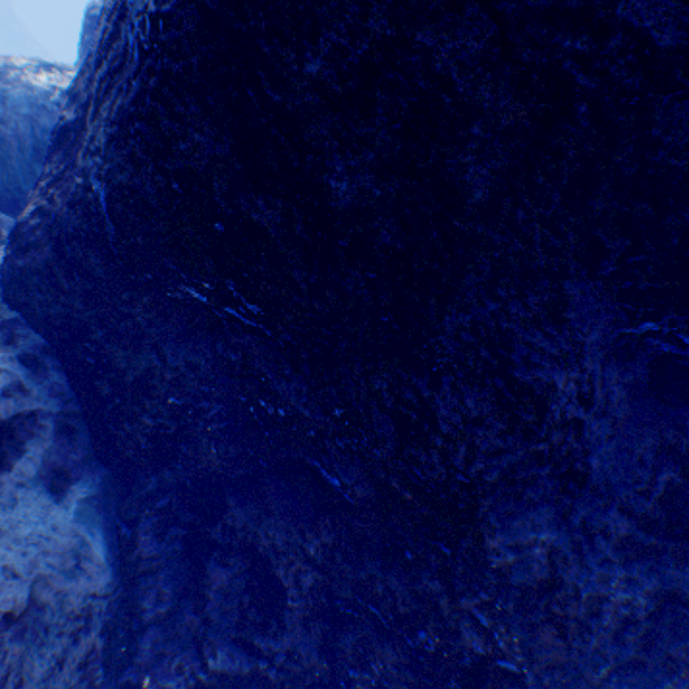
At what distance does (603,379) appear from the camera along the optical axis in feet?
9.90

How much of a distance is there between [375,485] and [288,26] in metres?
2.36

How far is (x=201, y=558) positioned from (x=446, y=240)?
278cm

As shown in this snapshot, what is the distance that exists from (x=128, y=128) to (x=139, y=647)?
314 centimetres

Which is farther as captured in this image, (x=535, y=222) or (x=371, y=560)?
(x=371, y=560)

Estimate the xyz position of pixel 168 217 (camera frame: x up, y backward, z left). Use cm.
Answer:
(65, -297, 88)

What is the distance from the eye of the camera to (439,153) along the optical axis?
241 cm

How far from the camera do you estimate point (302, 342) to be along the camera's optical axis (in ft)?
10.9

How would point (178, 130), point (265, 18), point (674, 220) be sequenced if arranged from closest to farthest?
point (265, 18), point (674, 220), point (178, 130)

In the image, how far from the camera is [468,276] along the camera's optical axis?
2702 millimetres

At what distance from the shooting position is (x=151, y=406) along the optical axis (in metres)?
3.78

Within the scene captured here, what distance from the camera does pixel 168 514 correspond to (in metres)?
4.22

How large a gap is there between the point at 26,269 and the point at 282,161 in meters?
2.15

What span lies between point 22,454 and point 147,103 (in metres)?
2.24

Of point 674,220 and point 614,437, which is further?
point 614,437

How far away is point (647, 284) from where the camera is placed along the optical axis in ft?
8.64

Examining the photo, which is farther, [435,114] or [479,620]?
[479,620]

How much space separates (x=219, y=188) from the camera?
108 inches

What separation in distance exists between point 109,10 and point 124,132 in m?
0.84

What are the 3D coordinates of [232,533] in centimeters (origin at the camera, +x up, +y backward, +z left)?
(-121, -421, 75)

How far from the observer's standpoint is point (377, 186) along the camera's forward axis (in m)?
2.53

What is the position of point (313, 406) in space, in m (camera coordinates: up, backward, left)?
(-0.32, -3.45, 0.18)

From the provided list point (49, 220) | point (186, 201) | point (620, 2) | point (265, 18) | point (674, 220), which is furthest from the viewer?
point (49, 220)
